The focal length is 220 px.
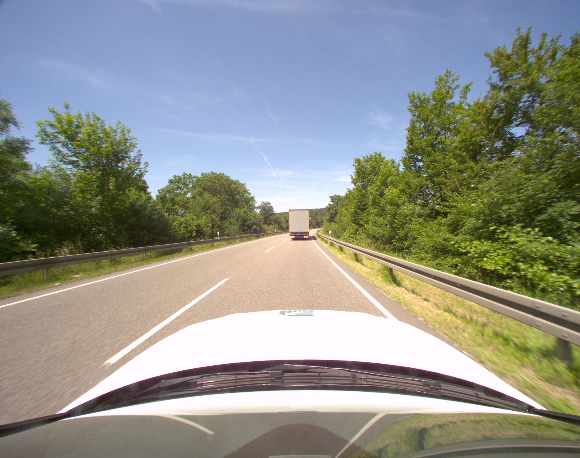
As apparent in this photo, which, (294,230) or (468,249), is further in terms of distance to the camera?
(294,230)

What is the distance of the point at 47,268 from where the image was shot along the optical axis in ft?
20.5

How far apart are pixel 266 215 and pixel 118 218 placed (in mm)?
60215

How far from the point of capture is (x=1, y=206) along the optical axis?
8.22 m

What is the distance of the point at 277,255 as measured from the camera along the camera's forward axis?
12.4 m

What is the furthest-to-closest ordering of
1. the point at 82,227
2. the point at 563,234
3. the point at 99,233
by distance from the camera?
the point at 99,233 → the point at 82,227 → the point at 563,234

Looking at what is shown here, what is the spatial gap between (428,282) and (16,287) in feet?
32.1

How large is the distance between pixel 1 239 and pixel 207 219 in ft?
72.6

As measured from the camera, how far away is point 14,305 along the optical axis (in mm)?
4420

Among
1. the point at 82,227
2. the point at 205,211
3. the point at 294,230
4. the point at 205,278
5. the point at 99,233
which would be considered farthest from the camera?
the point at 205,211

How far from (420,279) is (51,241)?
14016 mm

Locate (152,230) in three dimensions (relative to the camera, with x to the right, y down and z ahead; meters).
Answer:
(-10.54, 0.22, 16.10)

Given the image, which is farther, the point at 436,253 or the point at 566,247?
the point at 436,253

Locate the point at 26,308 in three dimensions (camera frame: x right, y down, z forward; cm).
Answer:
(-525, 156, 426)

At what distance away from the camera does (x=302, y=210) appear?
88.2 feet

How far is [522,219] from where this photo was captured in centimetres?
523

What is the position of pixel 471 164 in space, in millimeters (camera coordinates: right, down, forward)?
(6883, -2435, 8438)

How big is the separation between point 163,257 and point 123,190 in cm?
475

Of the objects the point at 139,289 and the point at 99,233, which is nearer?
the point at 139,289

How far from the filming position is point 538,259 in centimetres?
464

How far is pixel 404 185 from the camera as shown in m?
13.5

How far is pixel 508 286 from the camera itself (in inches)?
179

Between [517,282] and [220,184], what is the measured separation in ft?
153
